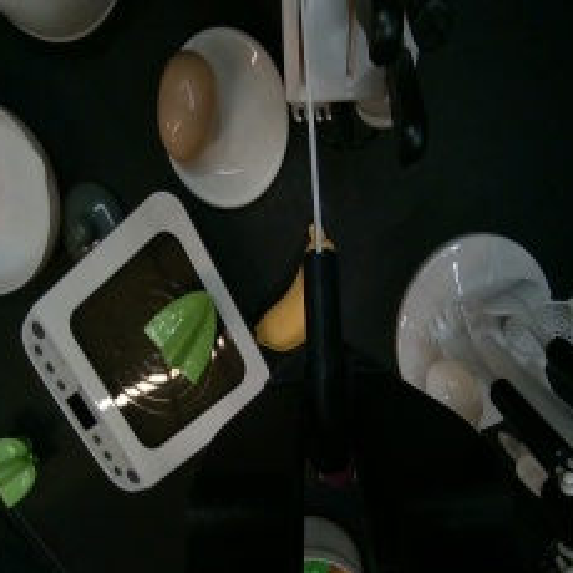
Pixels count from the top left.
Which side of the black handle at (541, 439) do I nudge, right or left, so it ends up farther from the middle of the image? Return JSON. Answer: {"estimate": "left"}
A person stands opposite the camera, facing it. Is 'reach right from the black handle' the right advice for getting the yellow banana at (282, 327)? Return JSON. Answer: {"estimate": "yes"}
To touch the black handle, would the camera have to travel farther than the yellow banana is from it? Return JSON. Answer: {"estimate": "no"}
